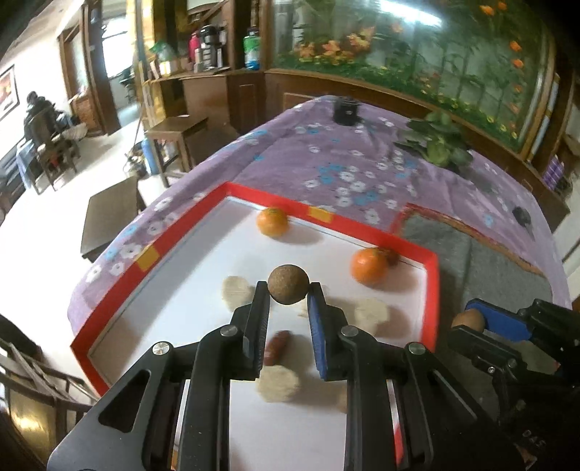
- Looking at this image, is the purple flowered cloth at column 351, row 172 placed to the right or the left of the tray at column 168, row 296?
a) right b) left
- a
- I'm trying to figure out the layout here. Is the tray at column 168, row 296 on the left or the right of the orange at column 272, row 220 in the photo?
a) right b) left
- b
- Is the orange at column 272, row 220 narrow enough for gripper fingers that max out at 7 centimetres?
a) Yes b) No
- a
